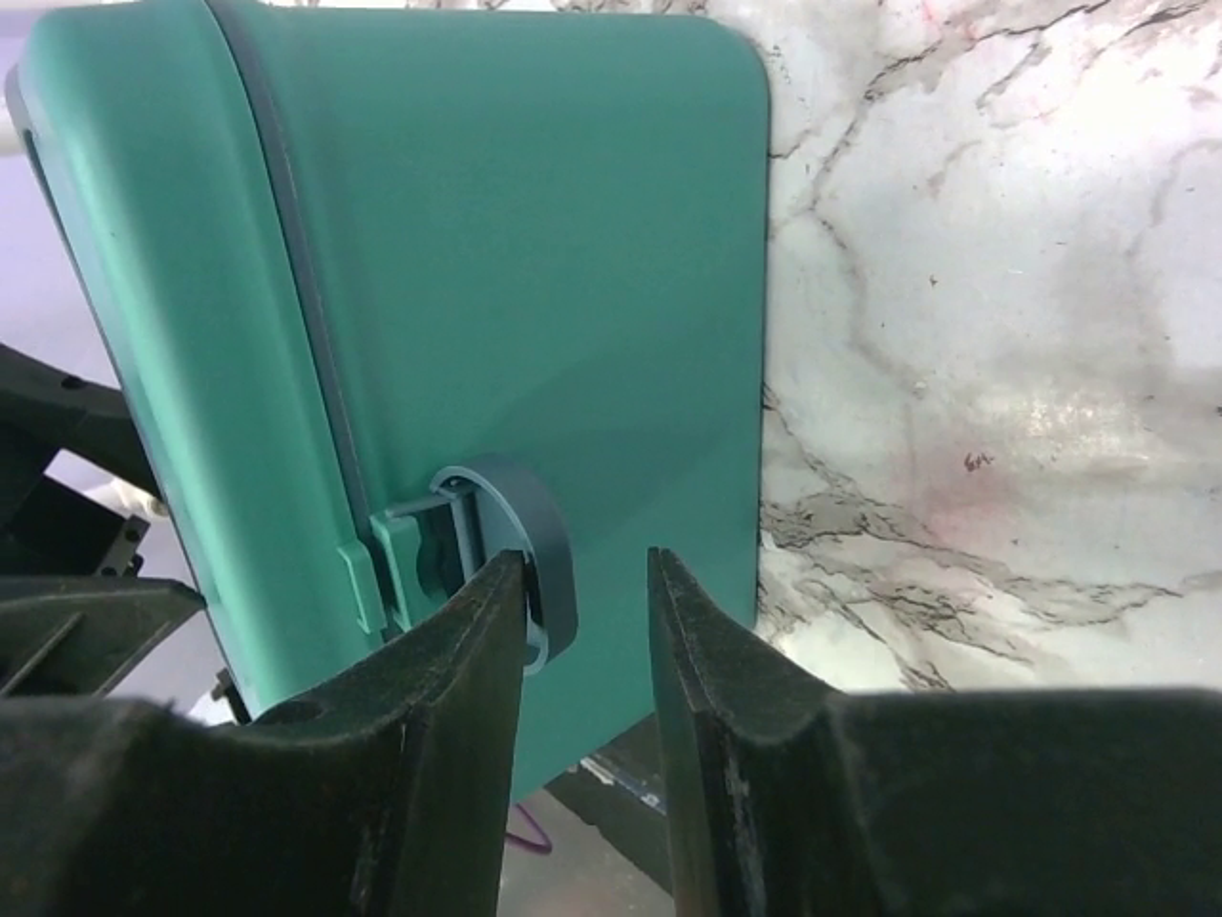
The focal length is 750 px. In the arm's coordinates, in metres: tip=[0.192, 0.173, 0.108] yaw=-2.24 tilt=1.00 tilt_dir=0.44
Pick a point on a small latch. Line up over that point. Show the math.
Small latch: at (503, 511)
Spot straight below the gripper: (585, 561)
Offset right in the picture ≈ -0.011 m
Offset up in the picture ≈ 0.011 m
Picture right, in the arm's axes = (cos(yaw), sin(yaw)) = (cos(-2.24), sin(-2.24)) = (-0.620, -0.784)
Picture up, in the arm's axes = (-sin(yaw), cos(yaw)) = (0.784, -0.620)
Move = offset right × picture right + offset up × picture up = -0.011 × (-0.620, -0.784) + 0.011 × (0.784, -0.620) = (0.015, 0.002) m
Goal = tip + move = (0.192, 0.173) + (0.015, 0.002) = (0.207, 0.175) m
Distance to move = √(0.015² + 0.002²) = 0.015 m
Already lined up (within 0.02 m)? 0.015 < 0.02, so yes
